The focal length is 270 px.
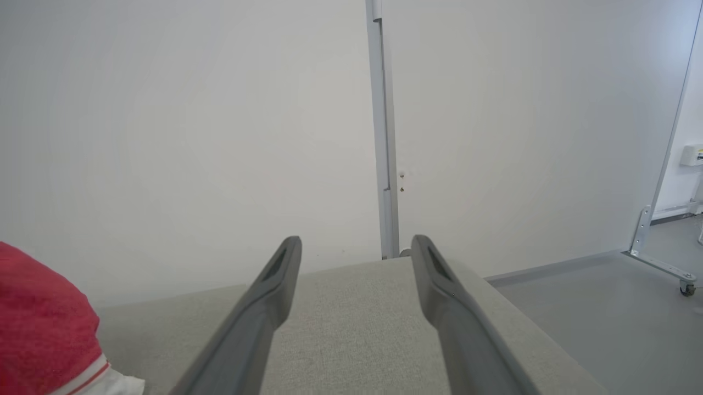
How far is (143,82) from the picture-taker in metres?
0.502

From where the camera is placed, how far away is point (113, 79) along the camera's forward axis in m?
0.489

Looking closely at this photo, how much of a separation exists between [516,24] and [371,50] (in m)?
0.411

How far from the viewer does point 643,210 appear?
1005 millimetres

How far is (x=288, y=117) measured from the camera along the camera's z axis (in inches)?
22.95

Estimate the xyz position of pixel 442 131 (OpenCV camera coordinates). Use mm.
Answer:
(249, -174, 737)

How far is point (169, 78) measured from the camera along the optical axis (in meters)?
0.512

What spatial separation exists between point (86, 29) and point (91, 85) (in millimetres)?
97

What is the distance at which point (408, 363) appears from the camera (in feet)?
1.039

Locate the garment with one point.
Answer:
(38, 319)

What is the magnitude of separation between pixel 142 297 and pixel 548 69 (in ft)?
3.933

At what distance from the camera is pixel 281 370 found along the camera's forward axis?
31.3 cm

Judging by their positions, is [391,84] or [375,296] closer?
[375,296]

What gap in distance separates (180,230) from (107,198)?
15.0cm

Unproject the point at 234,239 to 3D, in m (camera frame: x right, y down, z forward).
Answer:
(-0.266, 0.099, 0.622)

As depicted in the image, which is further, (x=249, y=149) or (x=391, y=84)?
(x=391, y=84)

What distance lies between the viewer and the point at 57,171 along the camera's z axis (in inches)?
19.78
